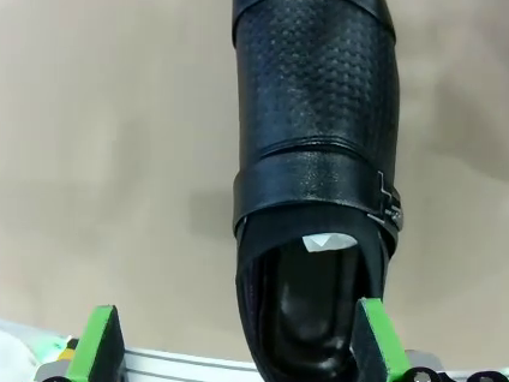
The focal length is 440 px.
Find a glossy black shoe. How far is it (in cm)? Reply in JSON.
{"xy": [318, 214], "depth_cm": 16.9}
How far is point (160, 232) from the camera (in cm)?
28.8
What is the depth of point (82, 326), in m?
0.327
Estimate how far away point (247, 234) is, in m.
0.185
